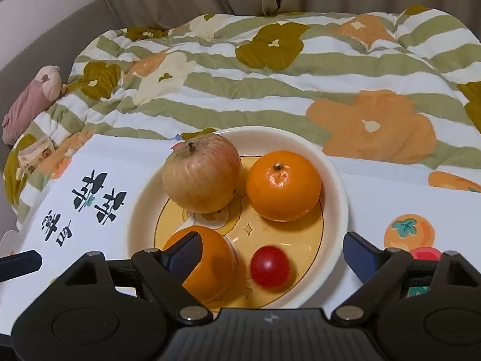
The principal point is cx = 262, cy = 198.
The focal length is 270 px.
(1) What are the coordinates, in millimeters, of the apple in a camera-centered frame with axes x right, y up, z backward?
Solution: (-55, -4, -209)
